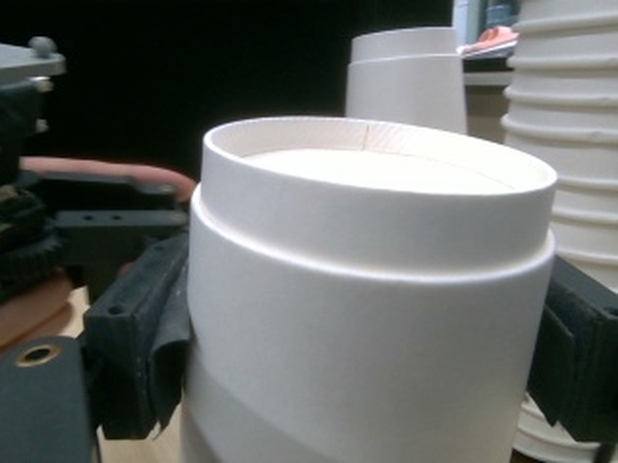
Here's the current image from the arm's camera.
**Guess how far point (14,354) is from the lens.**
About 6.0 cm from the camera.

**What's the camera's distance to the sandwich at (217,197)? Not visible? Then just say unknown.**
unknown

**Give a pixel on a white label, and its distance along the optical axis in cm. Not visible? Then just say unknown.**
unknown

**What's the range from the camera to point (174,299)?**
7.7 cm or so.

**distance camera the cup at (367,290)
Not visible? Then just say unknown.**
5.4 cm, roughly.

